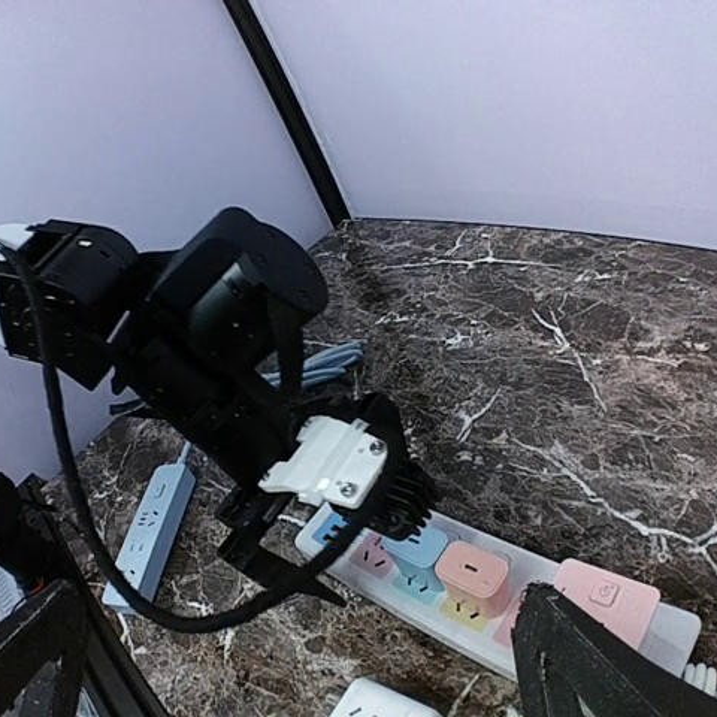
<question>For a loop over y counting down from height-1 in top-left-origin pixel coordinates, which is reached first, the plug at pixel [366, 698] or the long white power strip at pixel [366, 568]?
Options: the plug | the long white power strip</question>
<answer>the plug</answer>
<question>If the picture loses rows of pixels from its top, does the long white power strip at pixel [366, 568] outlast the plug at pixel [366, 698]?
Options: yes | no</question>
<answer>no</answer>
